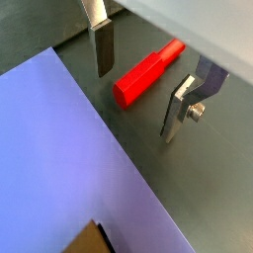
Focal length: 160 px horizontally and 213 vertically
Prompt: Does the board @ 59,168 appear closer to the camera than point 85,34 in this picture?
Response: yep

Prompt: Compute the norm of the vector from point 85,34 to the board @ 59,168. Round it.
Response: 0.19 meters

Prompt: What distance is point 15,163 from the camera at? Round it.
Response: 0.07 meters

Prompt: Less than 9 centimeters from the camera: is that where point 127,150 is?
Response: nope

